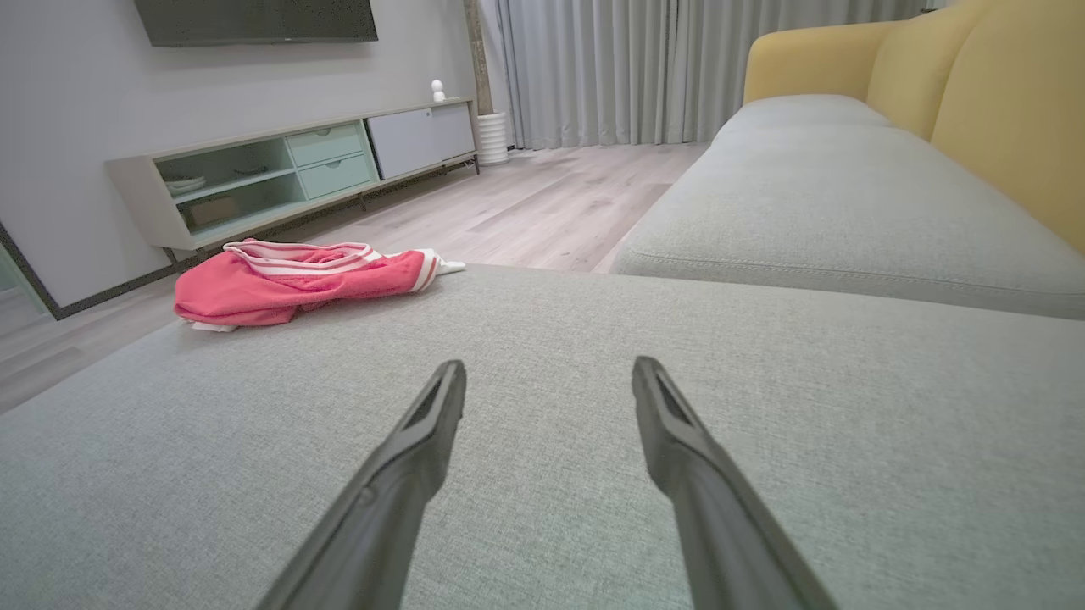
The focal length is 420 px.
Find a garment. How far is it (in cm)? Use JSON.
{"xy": [247, 289], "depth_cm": 39.7}
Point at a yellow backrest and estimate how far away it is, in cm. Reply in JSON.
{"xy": [917, 53], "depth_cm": 128.0}
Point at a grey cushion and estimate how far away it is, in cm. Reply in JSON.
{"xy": [891, 407], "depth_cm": 22.1}
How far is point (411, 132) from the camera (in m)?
2.413
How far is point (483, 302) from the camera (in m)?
0.391
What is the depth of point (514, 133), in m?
3.830
